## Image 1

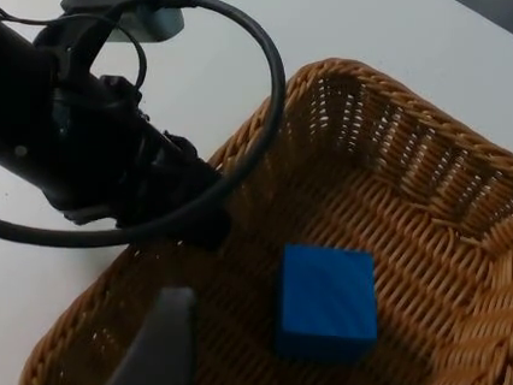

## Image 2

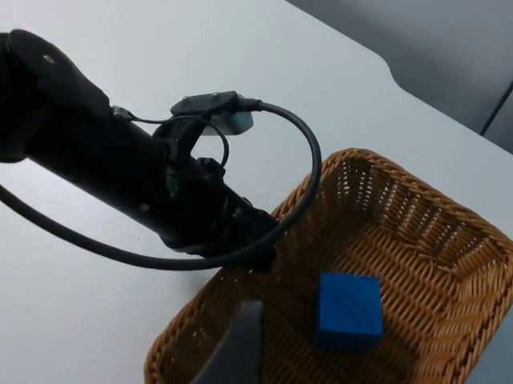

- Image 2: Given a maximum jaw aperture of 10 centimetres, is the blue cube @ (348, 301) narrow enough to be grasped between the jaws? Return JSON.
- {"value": true}
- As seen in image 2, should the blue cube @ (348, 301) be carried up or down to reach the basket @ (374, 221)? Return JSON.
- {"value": "up"}
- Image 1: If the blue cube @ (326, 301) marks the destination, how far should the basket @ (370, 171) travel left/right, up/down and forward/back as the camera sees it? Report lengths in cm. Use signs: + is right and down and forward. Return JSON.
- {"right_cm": -5.0, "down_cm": 6.4, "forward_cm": -10.6}
